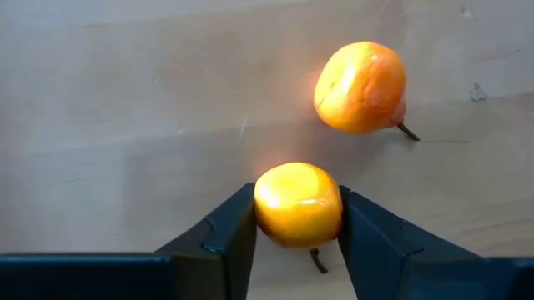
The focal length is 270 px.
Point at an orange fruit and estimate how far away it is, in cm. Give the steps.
Location: (297, 196)
Opposite edges: (298, 162), (298, 247)
Size in pixels = 247 - 162 = 85 px
Actual size ≈ 2.8 cm
Depth = focal length * actual size / size in pixels = 270 * 2.8 / 85 = 8.9 cm
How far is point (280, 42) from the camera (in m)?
0.099
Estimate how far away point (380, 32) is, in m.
0.102
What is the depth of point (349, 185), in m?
0.109
